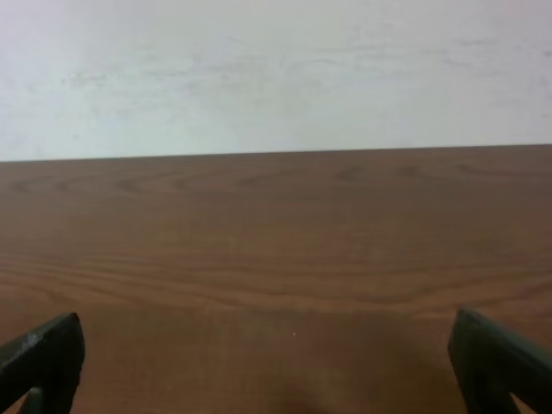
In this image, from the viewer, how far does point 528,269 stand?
0.34m

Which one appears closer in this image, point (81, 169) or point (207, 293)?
point (207, 293)

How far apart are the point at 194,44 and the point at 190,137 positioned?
0.479 ft

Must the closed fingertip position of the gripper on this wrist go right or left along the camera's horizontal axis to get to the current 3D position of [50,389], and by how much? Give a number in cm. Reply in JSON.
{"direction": "left", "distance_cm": 4.8}

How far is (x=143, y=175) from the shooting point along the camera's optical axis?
0.58 meters

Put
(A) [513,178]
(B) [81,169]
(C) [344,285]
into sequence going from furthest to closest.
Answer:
(B) [81,169], (A) [513,178], (C) [344,285]

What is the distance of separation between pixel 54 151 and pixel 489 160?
0.71 m

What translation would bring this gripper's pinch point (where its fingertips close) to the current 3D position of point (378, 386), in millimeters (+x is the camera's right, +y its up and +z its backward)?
(74, -89, -163)

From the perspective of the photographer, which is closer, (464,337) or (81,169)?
(464,337)

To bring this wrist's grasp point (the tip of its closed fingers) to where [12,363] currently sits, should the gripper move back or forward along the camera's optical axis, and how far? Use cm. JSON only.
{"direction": "back", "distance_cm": 2.5}

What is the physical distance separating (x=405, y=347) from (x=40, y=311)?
0.33m

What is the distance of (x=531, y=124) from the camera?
0.54m

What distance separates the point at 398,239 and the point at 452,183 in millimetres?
146

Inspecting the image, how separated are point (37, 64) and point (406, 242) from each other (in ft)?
2.02

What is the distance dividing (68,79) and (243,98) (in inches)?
11.46

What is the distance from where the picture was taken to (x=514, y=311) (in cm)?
30.4

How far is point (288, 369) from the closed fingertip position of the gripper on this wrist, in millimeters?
198

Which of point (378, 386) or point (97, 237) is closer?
point (378, 386)

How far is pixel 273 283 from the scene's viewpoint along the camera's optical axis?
0.35 metres

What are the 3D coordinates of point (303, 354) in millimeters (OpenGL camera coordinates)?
(20, -112, -283)

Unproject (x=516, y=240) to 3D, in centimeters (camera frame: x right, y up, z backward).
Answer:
(24.0, -3.4, -37.7)

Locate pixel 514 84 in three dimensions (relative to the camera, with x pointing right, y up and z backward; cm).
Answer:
(32.9, 16.9, -52.0)

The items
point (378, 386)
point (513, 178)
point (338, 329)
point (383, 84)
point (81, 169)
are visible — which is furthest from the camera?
point (81, 169)

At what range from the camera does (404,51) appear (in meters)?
0.52

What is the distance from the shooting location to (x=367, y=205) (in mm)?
456

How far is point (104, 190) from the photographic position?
551mm

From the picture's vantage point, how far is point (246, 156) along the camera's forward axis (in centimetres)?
61.0
